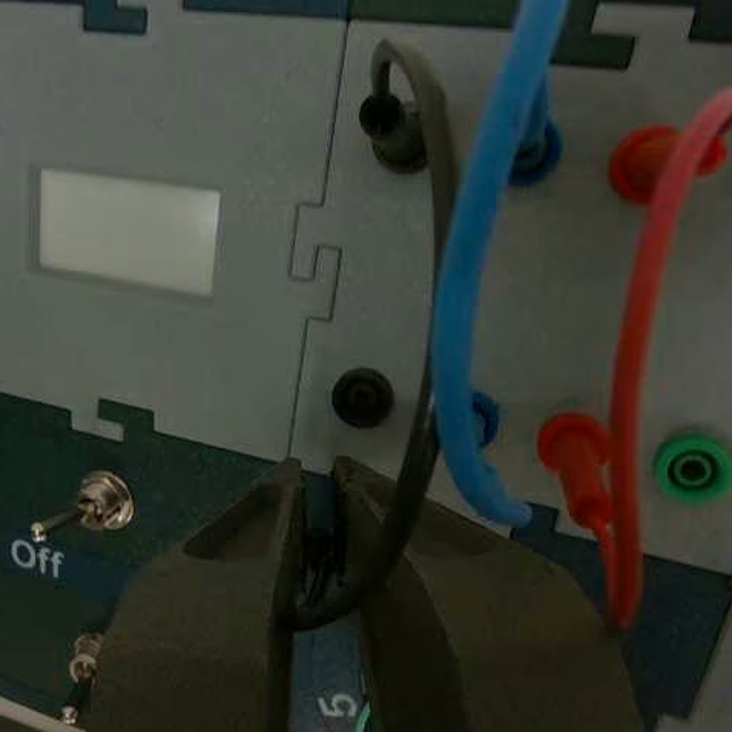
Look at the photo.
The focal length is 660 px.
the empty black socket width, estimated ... 1.4cm
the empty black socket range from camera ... 14.7cm
